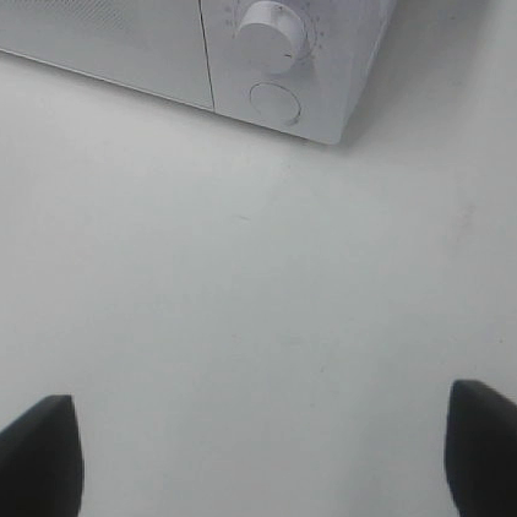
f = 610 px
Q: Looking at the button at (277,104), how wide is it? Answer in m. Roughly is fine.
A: ~0.04 m
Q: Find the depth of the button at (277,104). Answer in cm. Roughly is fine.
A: ~39 cm
